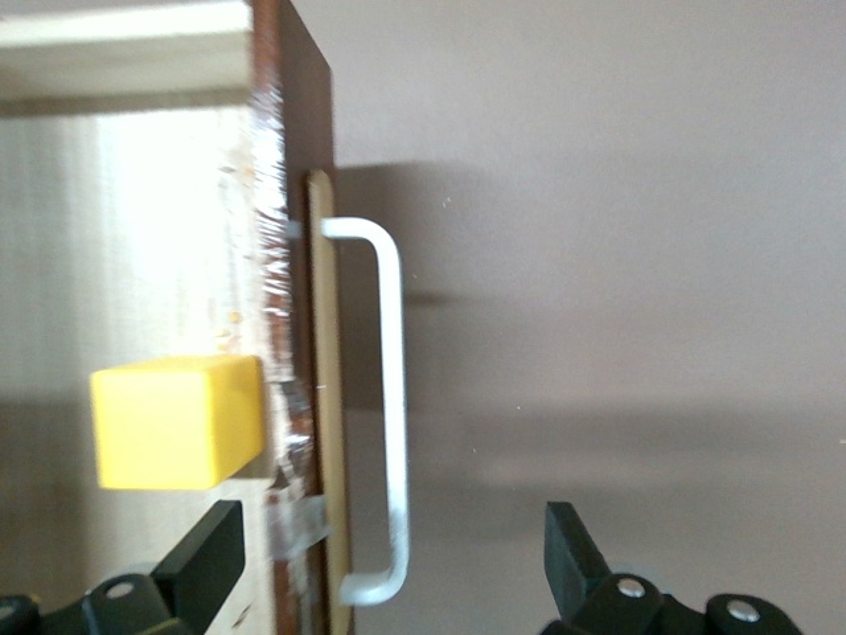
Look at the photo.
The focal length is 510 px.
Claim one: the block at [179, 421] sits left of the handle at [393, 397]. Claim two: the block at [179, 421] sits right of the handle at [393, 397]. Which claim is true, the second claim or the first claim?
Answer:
the first claim
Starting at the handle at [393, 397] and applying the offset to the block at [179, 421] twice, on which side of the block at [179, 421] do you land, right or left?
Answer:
left
